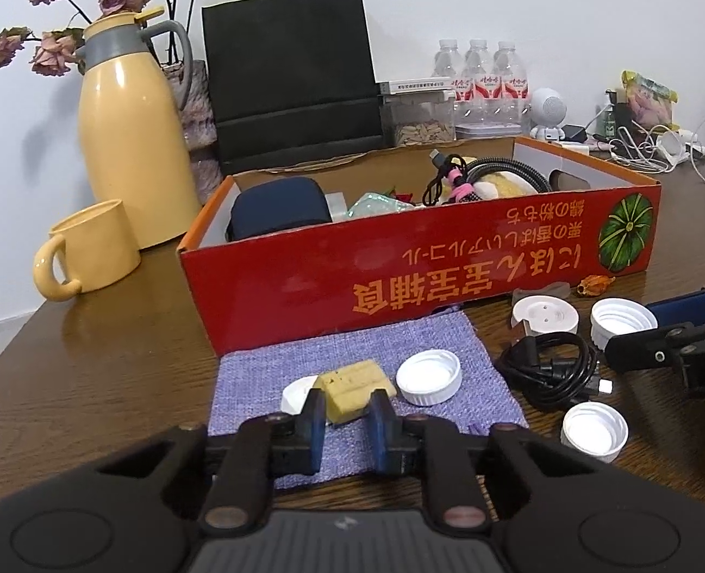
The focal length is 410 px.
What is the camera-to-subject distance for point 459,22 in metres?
0.626

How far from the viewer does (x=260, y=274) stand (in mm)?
206

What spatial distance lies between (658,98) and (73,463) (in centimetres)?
118.0

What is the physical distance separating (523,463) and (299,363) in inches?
6.00

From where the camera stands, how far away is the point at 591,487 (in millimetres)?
59

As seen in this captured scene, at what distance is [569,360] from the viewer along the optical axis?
164mm

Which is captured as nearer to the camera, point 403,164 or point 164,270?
point 164,270

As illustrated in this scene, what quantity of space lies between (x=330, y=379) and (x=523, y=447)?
98mm

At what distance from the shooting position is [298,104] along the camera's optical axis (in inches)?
22.30

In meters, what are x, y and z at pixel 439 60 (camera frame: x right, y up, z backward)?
(0.161, 0.418, -0.651)

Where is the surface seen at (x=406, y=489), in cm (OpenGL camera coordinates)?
(2.1, -7.8, -14.1)

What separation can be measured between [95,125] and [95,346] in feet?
0.936

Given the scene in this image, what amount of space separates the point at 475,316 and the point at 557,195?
89mm

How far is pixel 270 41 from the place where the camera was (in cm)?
52.1

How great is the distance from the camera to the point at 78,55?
37.5 cm

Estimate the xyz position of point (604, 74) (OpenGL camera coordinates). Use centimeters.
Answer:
(56.9, 48.6, -69.1)

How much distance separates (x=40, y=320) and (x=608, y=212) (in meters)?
0.510

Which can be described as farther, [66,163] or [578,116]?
[578,116]

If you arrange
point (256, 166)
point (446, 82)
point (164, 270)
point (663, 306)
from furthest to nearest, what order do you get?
point (256, 166)
point (446, 82)
point (164, 270)
point (663, 306)

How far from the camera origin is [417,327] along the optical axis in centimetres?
22.1

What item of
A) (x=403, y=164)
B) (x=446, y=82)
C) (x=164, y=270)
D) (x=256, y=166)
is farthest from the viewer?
(x=256, y=166)

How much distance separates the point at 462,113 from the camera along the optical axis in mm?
661

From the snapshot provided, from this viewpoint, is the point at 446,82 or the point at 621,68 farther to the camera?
the point at 621,68
